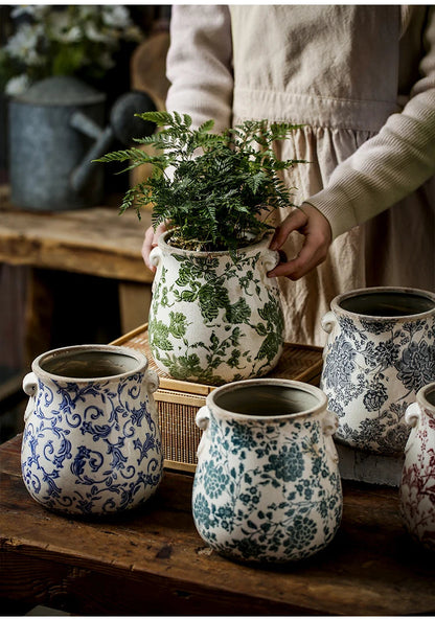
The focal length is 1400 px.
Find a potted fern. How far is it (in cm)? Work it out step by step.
Position in the image: (211, 246)
Opposite edges: (205, 122), (220, 382)
Apparent span = √((220 - 205)² + (382 - 122)²) = 260 px
Actual span ≈ 31.8 cm
Depth = focal length · actual span / apparent span = 1400 · 31.8 / 260 = 171.2 cm
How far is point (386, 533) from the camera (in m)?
1.60
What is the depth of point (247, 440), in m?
1.50
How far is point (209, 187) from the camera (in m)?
1.69
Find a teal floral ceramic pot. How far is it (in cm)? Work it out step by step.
Position in the image: (268, 471)
Opposite edges: (264, 379), (270, 560)
Apparent span = √((270 - 264)² + (560 - 379)²) = 181 px
Actual span ≈ 19.6 cm
Depth = focal length · actual span / apparent span = 1400 · 19.6 / 181 = 151.6 cm
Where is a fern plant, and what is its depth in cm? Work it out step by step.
Position in the image: (209, 179)
Opposite edges: (98, 160), (289, 191)
Apparent span = √((289 - 98)² + (191 - 160)²) = 193 px
Actual span ≈ 23.6 cm
Depth = focal length · actual span / apparent span = 1400 · 23.6 / 193 = 171.2 cm
